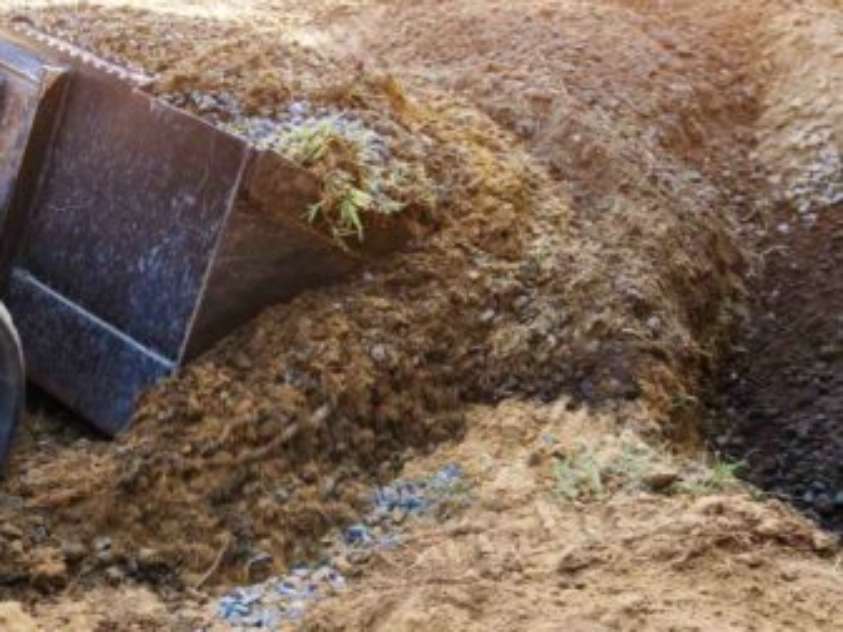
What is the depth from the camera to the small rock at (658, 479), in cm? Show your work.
Opposite edges: (642, 482), (680, 478)
Physical span across the view ≈ 7.4 cm
Span in the image = √((680 - 642)² + (482 - 478)²) = 38 px
Focal length ≈ 1770 px
Depth = focal length · physical span / span in the image = 1770 · 7.4 / 38 = 344.7 cm
